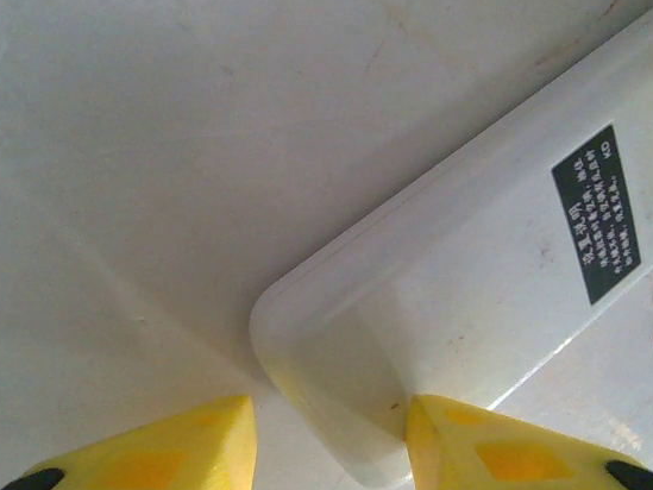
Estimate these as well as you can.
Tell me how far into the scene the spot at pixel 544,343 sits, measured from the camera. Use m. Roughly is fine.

0.10 meters

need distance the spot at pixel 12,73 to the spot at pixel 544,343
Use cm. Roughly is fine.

11 centimeters

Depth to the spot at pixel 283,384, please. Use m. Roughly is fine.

0.09 meters

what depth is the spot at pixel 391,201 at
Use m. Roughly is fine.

0.09 meters

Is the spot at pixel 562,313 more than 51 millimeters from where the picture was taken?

yes

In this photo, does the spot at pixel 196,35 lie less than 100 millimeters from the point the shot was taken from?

yes

